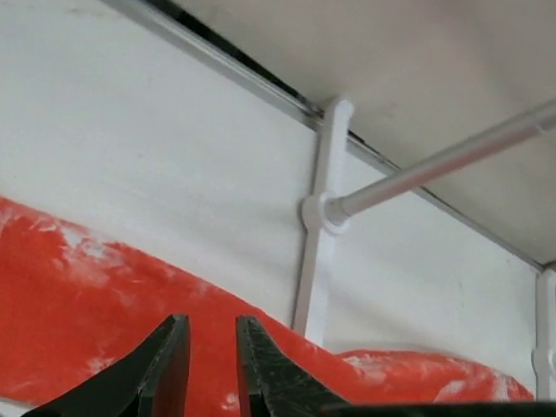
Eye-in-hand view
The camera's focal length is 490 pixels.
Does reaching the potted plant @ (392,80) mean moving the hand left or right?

No potted plant in view

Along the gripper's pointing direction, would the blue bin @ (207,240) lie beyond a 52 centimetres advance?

No blue bin in this image

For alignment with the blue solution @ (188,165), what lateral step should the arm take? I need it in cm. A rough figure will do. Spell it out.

Not found

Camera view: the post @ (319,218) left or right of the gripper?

Right

